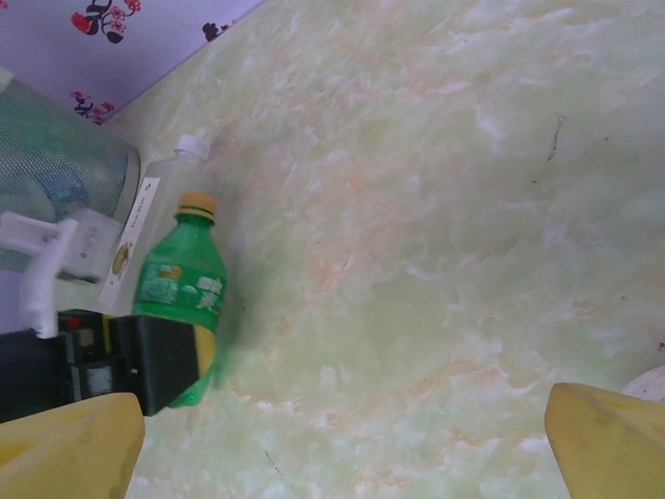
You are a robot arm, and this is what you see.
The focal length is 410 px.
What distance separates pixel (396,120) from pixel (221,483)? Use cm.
29.1
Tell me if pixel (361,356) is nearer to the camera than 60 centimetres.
Yes.
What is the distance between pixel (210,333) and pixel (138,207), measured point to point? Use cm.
16.6
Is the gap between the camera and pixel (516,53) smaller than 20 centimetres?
No.
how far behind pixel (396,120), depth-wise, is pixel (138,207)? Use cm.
7.9
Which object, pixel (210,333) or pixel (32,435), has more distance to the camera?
pixel (210,333)
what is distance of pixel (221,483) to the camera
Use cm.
28.8
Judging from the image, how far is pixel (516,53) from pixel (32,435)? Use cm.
29.2
